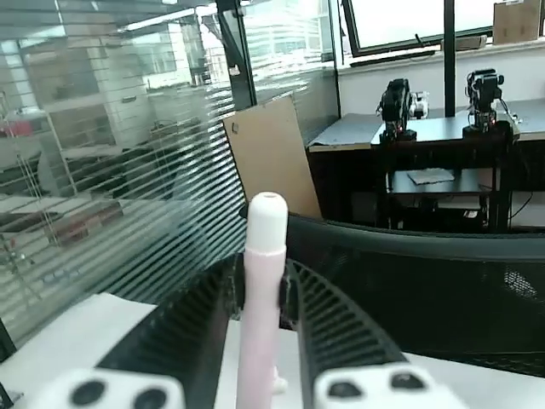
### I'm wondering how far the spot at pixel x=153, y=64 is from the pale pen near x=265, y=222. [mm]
930mm.

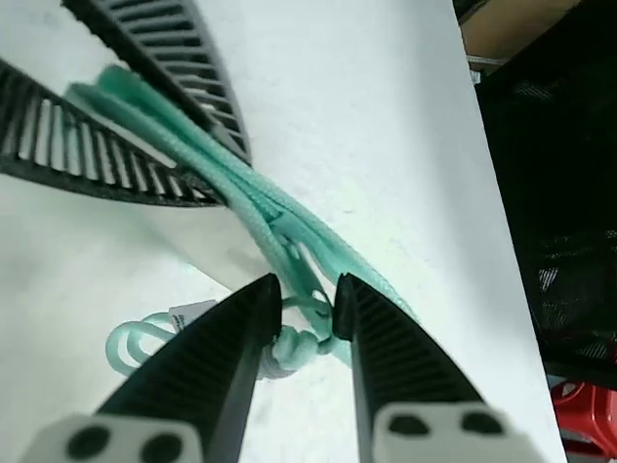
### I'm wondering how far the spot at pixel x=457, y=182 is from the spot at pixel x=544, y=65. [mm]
220mm.

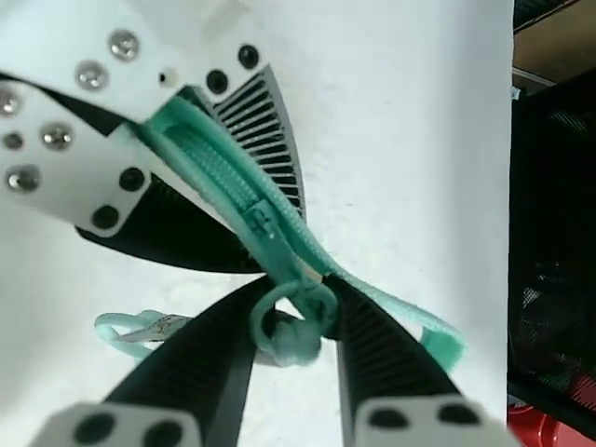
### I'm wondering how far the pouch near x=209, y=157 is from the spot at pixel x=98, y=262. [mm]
214mm.

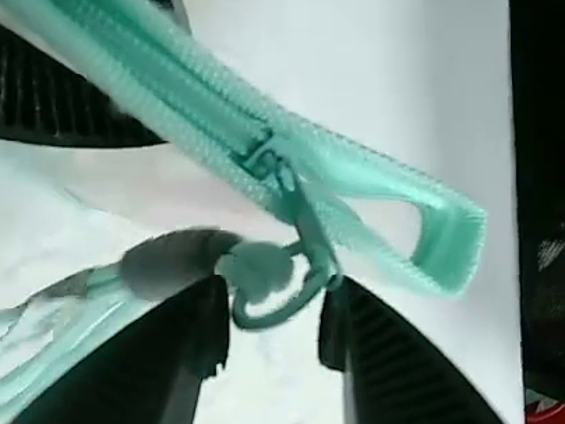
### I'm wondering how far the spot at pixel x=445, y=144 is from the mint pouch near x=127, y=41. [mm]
399mm.

